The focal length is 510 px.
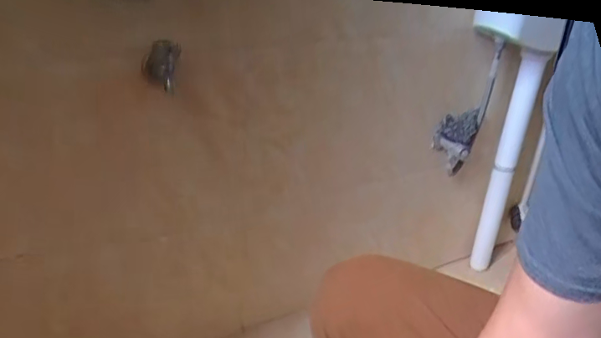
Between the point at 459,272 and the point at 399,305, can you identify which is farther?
the point at 459,272

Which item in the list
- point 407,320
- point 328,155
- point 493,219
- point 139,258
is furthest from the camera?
point 493,219

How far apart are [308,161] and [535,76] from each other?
1.757 ft

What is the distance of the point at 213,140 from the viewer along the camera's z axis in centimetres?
81.5

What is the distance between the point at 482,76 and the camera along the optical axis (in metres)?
1.181

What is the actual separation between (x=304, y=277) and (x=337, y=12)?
55.4 cm

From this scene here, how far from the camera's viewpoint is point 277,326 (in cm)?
106.6

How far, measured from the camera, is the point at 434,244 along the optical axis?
1.289 metres

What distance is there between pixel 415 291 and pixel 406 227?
0.771 m

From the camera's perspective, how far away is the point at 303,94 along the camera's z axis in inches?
33.48

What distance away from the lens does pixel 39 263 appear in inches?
30.78

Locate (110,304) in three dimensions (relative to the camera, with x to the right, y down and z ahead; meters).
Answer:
(-0.328, 0.234, 0.880)

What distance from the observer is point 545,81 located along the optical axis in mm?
1081

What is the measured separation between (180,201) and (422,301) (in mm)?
475

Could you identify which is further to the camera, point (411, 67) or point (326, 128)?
point (411, 67)

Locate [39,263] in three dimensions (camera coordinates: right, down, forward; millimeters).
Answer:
(-399, 145, 782)

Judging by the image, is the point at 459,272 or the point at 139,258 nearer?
the point at 139,258

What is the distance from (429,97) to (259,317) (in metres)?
0.591

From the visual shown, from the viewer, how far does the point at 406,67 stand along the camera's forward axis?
1021 millimetres

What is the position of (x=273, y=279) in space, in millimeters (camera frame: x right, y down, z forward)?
(-55, 224, 1040)

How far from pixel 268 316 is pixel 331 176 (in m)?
0.325

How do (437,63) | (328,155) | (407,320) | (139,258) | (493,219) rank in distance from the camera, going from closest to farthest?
(407,320) → (139,258) → (328,155) → (437,63) → (493,219)

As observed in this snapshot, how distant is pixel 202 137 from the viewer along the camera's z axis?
32.44 inches
